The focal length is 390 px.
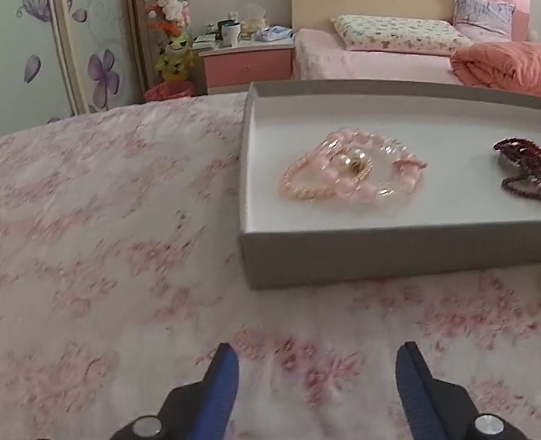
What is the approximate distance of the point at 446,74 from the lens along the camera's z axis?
4.476 ft

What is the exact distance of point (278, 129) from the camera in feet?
1.03

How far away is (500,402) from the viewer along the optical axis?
122 mm

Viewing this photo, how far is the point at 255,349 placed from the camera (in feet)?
0.51

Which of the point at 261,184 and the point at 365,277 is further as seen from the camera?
the point at 261,184

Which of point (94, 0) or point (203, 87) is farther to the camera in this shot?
point (203, 87)

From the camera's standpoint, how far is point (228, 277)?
0.627 ft

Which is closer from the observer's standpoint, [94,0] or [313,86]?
[313,86]

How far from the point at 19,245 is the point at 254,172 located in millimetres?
176

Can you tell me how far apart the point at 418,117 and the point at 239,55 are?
1630 mm

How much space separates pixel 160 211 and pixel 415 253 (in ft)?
0.51

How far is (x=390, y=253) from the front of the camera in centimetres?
16.8

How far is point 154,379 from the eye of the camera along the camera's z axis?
14.7 cm

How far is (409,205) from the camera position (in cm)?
22.5

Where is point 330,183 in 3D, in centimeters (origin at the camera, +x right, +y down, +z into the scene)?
(3.6, -2.2, 23.0)

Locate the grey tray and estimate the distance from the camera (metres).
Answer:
(458, 251), 0.168 metres

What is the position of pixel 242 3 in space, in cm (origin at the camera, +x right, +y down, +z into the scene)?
(-19.0, -120.8, 189.9)

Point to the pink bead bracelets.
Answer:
[352, 170]

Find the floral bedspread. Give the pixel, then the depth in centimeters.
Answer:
[39, 289], 19.3 centimeters

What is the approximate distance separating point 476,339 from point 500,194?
0.422ft
